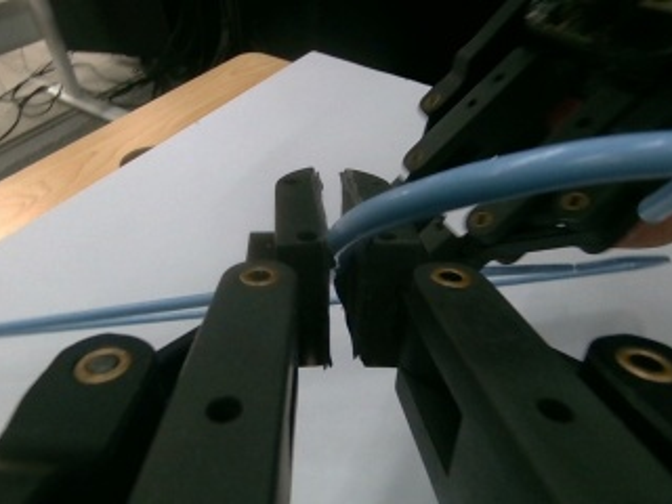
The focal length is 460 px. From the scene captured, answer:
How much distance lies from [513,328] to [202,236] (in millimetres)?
276

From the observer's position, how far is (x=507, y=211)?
12.4 cm

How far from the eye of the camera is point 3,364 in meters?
0.239

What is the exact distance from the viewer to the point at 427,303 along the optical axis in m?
0.077

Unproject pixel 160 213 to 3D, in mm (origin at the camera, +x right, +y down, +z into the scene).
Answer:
(-131, -29, 331)

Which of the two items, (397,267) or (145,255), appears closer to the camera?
(397,267)

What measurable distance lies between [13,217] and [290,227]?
1.182 feet

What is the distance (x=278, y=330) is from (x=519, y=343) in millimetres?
35

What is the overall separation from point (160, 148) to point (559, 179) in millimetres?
382

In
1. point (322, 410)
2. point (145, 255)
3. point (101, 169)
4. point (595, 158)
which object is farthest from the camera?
point (101, 169)

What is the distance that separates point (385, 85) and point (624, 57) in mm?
392

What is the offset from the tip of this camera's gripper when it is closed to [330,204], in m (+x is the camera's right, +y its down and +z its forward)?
(-0.001, -0.031, 0.239)

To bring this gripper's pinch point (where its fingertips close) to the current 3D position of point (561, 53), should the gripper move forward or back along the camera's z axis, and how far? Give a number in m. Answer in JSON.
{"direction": "forward", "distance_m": 0.030}

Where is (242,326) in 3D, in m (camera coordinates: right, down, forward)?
(-0.014, 0.011, 0.068)

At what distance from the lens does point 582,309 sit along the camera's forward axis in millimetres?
291

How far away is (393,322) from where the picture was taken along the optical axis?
0.096 meters

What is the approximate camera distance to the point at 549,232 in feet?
0.403

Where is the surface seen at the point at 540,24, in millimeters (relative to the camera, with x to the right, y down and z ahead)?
(61, -68, 140)

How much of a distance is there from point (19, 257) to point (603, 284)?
1.275ft

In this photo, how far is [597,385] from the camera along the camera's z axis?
64 mm

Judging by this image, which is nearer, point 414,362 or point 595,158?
point 595,158

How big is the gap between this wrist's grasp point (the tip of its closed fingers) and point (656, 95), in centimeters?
8.6

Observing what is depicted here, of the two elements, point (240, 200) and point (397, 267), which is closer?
point (397, 267)

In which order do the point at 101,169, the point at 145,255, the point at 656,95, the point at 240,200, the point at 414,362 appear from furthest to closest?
1. the point at 101,169
2. the point at 240,200
3. the point at 145,255
4. the point at 656,95
5. the point at 414,362

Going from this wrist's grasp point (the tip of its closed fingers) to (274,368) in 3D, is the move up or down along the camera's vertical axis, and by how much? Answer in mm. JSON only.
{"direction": "down", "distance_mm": 20}

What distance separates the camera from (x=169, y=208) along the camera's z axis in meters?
0.335

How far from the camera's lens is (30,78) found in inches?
70.18
